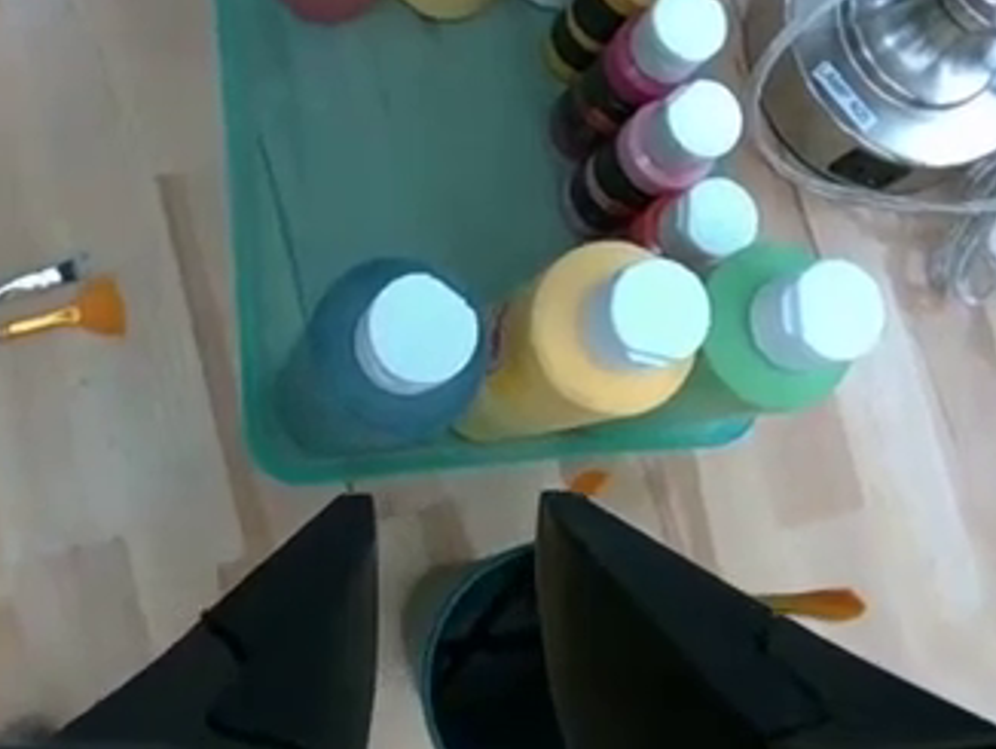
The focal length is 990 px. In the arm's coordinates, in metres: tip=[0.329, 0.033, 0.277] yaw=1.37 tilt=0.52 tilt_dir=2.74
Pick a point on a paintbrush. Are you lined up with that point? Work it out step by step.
Paintbrush: at (93, 316)
Where the gripper would land: (328, 527)
Gap right in the picture ~ -0.093 m
Gap up in the picture ~ 0.081 m
Picture right, in the arm's axes = (cos(yaw), sin(yaw)) = (cos(1.37), sin(1.37)) = (0.199, 0.980)
Picture up, in the arm's axes = (-sin(yaw), cos(yaw)) = (-0.980, 0.199)
Move = gap right * picture right + gap up * picture up = -0.093 * (0.199, 0.980) + 0.081 * (-0.980, 0.199) = (-0.098, -0.075) m
Target = tip + move = (0.329, 0.033) + (-0.098, -0.075) = (0.231, -0.042) m
Length of the move = sqrt((-0.098)**2 + (-0.075)**2) = 0.123 m
Lined up (within 0.02 m)? 0.123 >= 0.02, so no
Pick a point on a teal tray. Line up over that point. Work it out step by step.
Teal tray: at (392, 154)
Where the gripper would land: (328, 527)
Gap right in the picture ~ 0.025 m
Gap up in the picture ~ 0.154 m
Picture right, in the arm's axes = (cos(yaw), sin(yaw)) = (cos(1.37), sin(1.37)) = (0.199, 0.980)
Picture up, in the arm's axes = (-sin(yaw), cos(yaw)) = (-0.980, 0.199)
Move = gap right * picture right + gap up * picture up = 0.025 * (0.199, 0.980) + 0.154 * (-0.980, 0.199) = (-0.146, 0.055) m
Target = tip + move = (0.329, 0.033) + (-0.146, 0.055) = (0.183, 0.088) m
Length of the move = sqrt((-0.146)**2 + 0.055**2) = 0.156 m
Lined up already (within 0.02 m)? 0.156 >= 0.02, so no
